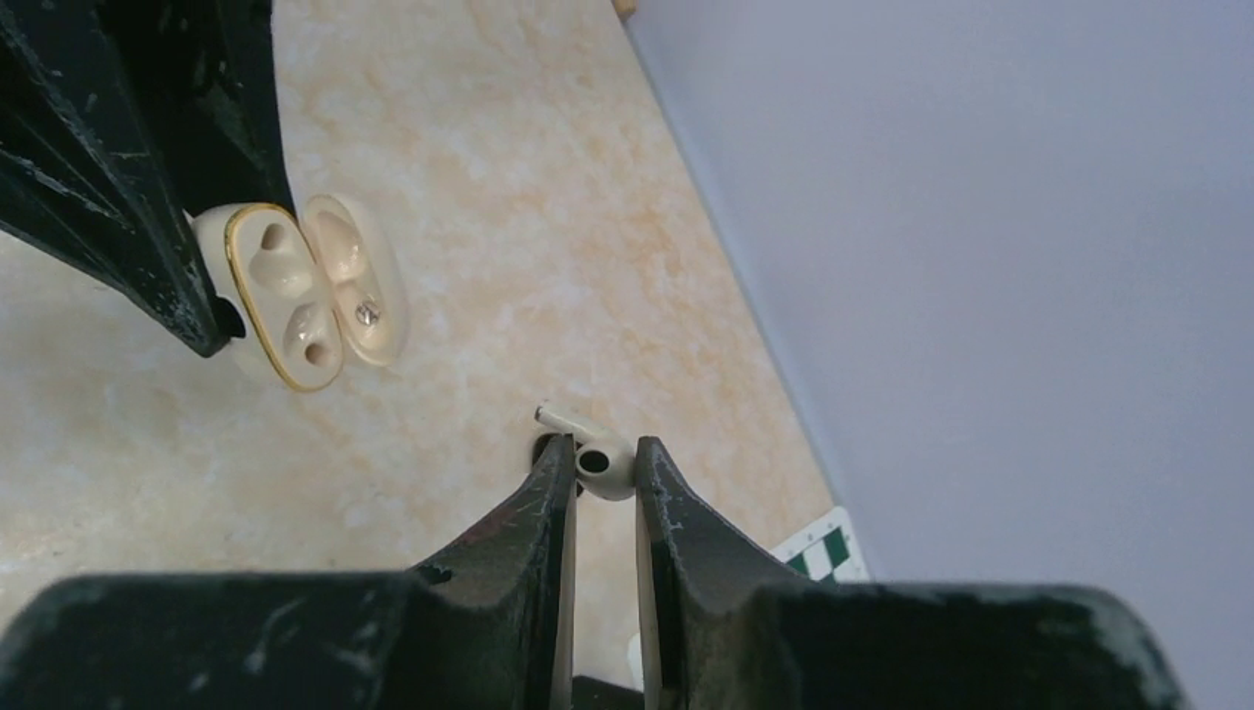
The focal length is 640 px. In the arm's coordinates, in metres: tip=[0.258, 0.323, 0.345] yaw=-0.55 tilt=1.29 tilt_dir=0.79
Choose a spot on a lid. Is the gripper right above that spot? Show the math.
Lid: at (351, 247)
Spot straight below the gripper: (287, 534)
Offset right in the image ≈ -0.052 m, ignoring height (the point only appears right of the landing spot because of the viewpoint)
Offset up in the image ≈ 0.057 m
Image right, in the arm's axes = (cos(yaw), sin(yaw)) = (cos(-0.55), sin(-0.55)) = (0.853, -0.523)
Image up, in the arm's axes = (-sin(yaw), cos(yaw)) = (0.523, 0.853)
Move = offset right * image right + offset up * image up = -0.052 * (0.853, -0.523) + 0.057 * (0.523, 0.853) = (-0.015, 0.076) m
Goal = tip + move = (0.258, 0.323) + (-0.015, 0.076) = (0.243, 0.399) m
Length of the move = sqrt((-0.015)^2 + 0.076^2) = 0.077 m
Lined up (within 0.02 m)? 0.077 >= 0.02, so no
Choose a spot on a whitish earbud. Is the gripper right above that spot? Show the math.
Whitish earbud: at (607, 454)
Spot straight below the gripper: (287, 534)
Offset right in the image ≈ -0.005 m, ignoring height (the point only appears right of the landing spot because of the viewpoint)
Offset up in the image ≈ -0.003 m
Image right, in the arm's axes = (cos(yaw), sin(yaw)) = (cos(-0.55), sin(-0.55)) = (0.853, -0.523)
Image up, in the arm's axes = (-sin(yaw), cos(yaw)) = (0.523, 0.853)
Move = offset right * image right + offset up * image up = -0.005 * (0.853, -0.523) + (-0.003) * (0.523, 0.853) = (-0.006, 0.000) m
Goal = tip + move = (0.258, 0.323) + (-0.006, 0.000) = (0.252, 0.323) m
Length of the move = sqrt((-0.006)^2 + 0.000^2) = 0.006 m
Lined up (within 0.02 m)? 0.006 < 0.02, so yes
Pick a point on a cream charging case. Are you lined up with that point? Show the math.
Cream charging case: at (306, 277)
Spot straight below the gripper: (287, 534)
Offset right in the image ≈ -0.059 m, ignoring height (the point only appears right of the landing spot because of the viewpoint)
Offset up in the image ≈ 0.049 m
Image right, in the arm's axes = (cos(yaw), sin(yaw)) = (cos(-0.55), sin(-0.55)) = (0.853, -0.523)
Image up, in the arm's axes = (-sin(yaw), cos(yaw)) = (0.523, 0.853)
Move = offset right * image right + offset up * image up = -0.059 * (0.853, -0.523) + 0.049 * (0.523, 0.853) = (-0.025, 0.073) m
Goal = tip + move = (0.258, 0.323) + (-0.025, 0.073) = (0.233, 0.396) m
Length of the move = sqrt((-0.025)^2 + 0.073^2) = 0.077 m
Lined up (within 0.02 m)? 0.077 >= 0.02, so no
